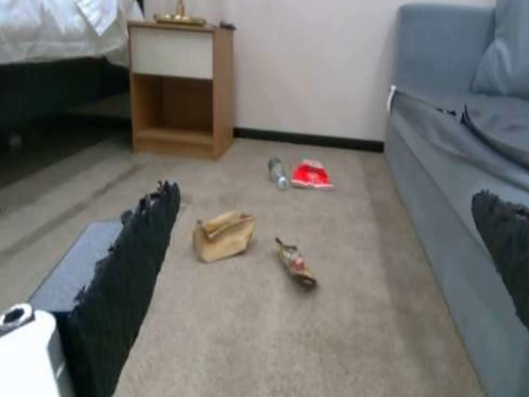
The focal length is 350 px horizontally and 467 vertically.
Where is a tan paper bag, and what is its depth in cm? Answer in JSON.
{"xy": [221, 237], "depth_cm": 94.3}
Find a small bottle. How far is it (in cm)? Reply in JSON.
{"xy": [276, 170], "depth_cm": 141.5}
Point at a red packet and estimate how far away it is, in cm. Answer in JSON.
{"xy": [310, 174], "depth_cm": 142.3}
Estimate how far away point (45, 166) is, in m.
1.401
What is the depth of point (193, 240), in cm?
92.9
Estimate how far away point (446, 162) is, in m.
0.815
